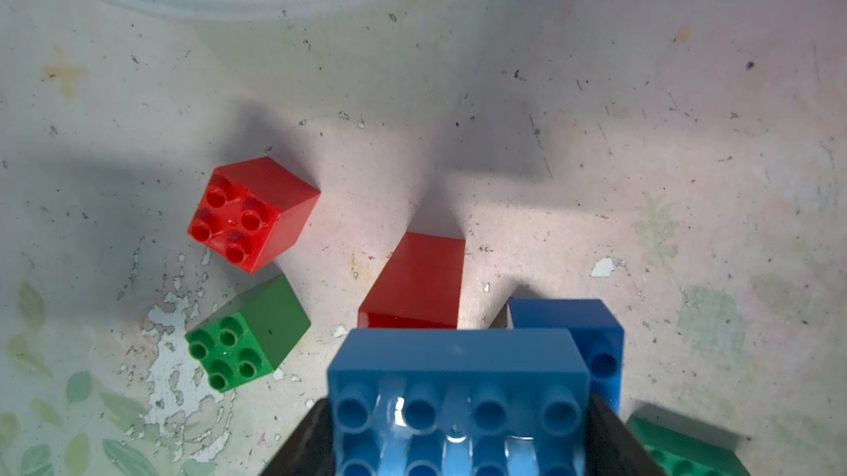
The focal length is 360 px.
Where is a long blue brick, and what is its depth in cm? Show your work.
Position in the image: (457, 410)
Opposite edges: (332, 412), (585, 412)
Apparent span = 585 − 332 = 253 px
Physical span ≈ 5.4 cm
Depth = focal length × physical span / apparent span = 360 × 5.4 / 253 = 7.7 cm
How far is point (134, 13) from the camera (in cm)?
18.4
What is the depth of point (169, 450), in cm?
23.8
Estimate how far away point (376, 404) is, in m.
0.079
